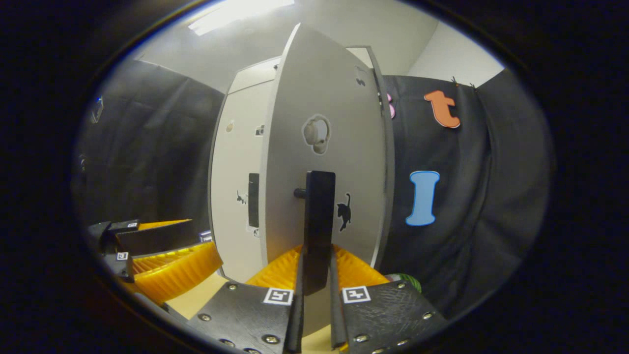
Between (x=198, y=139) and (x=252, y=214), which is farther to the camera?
(x=198, y=139)

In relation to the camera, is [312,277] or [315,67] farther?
[315,67]

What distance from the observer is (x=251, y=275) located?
425 millimetres

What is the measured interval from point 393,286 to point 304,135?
169mm

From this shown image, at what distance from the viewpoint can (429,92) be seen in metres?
0.608

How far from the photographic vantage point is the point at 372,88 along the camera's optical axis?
11.67 inches

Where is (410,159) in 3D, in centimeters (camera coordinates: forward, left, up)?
(70.1, -48.9, 12.8)

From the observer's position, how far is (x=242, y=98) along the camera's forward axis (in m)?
0.431

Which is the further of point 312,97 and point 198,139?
point 198,139

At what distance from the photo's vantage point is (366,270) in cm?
9.6

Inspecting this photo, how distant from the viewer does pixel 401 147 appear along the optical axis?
2.351ft

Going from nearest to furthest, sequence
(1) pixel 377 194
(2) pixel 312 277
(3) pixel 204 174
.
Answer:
(2) pixel 312 277 → (1) pixel 377 194 → (3) pixel 204 174

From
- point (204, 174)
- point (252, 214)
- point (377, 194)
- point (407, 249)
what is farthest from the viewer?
point (204, 174)

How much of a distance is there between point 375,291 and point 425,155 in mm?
837

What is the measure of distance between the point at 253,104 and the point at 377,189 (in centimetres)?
44.9

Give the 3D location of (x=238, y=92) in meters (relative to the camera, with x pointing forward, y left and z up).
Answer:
(0.441, 0.287, 0.372)

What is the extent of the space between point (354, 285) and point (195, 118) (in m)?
1.222

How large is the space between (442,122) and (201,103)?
1.545 meters

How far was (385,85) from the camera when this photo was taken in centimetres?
73.9

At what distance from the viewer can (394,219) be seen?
0.737 metres

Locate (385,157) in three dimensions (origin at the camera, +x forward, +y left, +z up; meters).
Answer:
(0.304, -0.147, 0.057)

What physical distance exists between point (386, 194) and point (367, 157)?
0.345 feet

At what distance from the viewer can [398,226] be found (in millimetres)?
726
